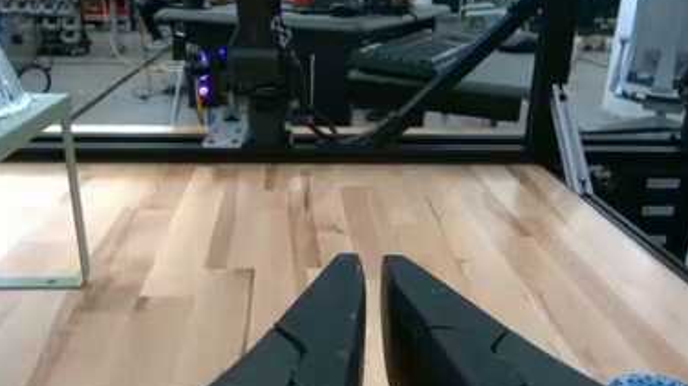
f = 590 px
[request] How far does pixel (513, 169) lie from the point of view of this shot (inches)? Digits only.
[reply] 28.0
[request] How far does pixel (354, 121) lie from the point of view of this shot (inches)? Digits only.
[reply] 36.9
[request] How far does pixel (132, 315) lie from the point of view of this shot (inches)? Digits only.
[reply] 15.6
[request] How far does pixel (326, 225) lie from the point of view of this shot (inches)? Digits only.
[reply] 21.6
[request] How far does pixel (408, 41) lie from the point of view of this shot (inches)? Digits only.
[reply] 40.5
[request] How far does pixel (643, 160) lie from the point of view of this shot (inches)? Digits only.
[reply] 28.0
